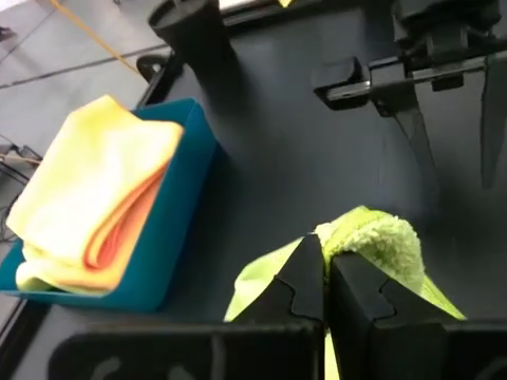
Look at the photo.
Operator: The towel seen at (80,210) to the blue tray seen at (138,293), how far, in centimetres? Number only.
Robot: 10.4
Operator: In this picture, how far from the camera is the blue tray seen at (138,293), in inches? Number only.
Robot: 12.1
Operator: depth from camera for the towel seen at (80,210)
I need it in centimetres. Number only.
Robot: 33.3
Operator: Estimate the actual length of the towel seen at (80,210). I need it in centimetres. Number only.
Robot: 21.5
